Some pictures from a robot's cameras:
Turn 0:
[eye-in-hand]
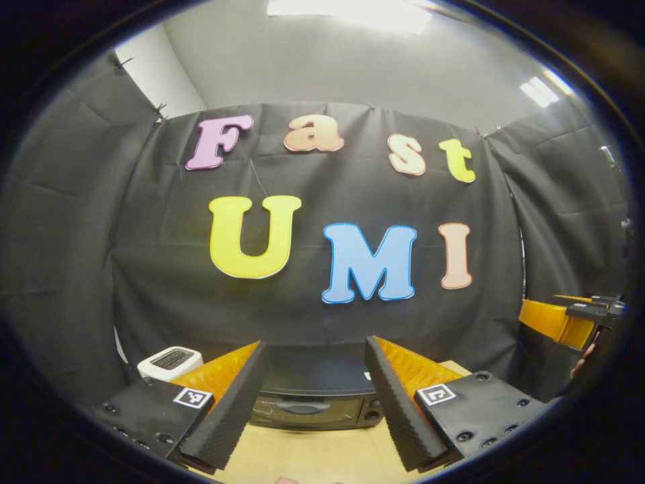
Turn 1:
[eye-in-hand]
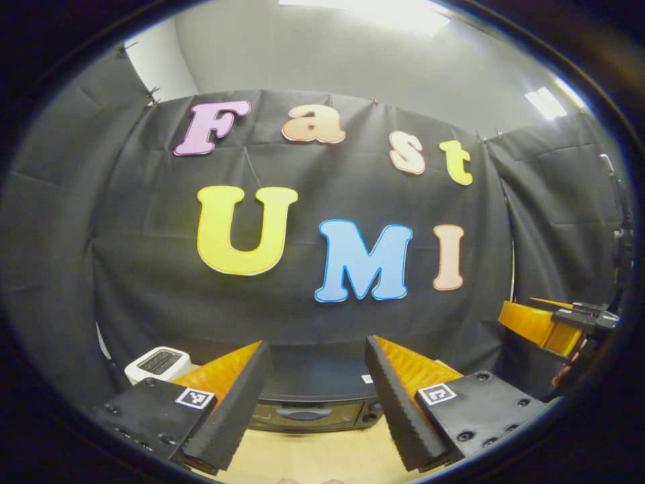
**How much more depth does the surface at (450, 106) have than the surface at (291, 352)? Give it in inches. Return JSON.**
{"result_in": 15.2}

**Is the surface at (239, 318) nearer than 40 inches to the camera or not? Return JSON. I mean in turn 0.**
{"result": true}

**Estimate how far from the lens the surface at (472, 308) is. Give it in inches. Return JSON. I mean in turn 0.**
{"result_in": 30.6}

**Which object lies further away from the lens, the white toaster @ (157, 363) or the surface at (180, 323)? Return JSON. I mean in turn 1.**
{"result": "surface at (180, 323)"}

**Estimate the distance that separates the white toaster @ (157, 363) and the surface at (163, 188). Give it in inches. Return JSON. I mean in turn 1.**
{"result_in": 27.8}

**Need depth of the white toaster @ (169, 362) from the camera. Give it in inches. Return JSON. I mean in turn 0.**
{"result_in": 16.4}

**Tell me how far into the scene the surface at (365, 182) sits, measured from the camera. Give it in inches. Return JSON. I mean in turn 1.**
{"result_in": 31.2}

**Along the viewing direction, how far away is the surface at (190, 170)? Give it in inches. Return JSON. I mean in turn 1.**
{"result_in": 26.8}

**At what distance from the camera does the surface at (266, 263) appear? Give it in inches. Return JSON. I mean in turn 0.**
{"result_in": 28.7}

